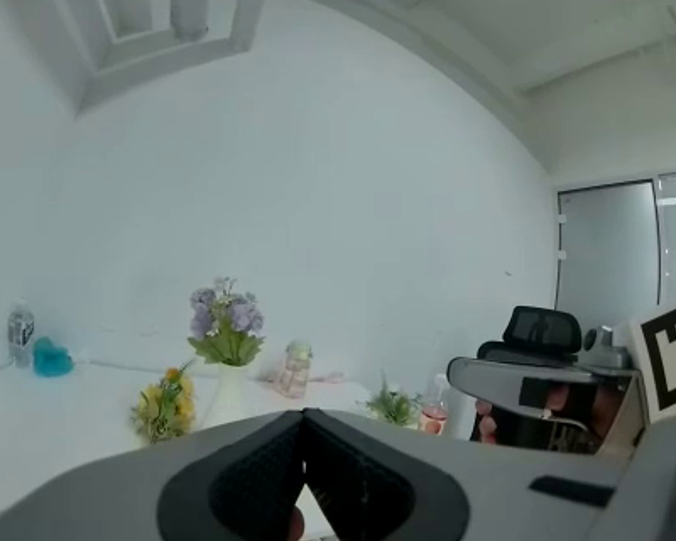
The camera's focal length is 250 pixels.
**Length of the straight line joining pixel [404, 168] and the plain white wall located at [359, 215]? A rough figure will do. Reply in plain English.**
roughly 14 inches

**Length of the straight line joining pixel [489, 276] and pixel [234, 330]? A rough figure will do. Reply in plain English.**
roughly 60 inches

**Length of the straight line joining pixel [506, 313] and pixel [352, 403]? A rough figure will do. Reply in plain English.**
roughly 52 inches

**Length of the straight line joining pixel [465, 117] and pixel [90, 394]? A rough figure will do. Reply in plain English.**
roughly 84 inches

